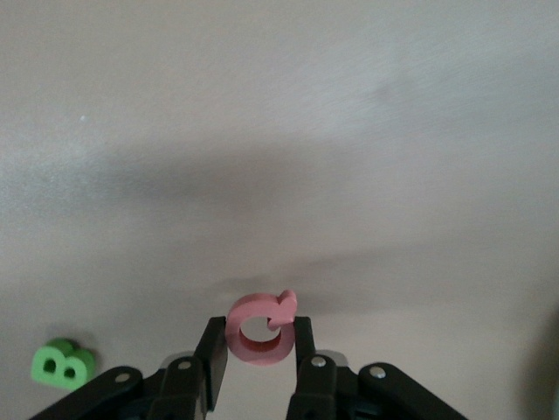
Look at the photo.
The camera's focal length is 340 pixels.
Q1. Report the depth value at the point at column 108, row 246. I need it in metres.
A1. ~0.184 m

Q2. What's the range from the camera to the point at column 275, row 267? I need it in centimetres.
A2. ~18.7 cm

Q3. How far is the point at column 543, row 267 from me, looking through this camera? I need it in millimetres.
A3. ~187 mm

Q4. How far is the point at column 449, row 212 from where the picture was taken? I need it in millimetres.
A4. ~180 mm

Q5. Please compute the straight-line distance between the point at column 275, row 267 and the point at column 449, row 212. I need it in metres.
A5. ~0.098 m

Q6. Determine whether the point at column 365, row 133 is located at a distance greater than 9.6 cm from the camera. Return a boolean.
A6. true

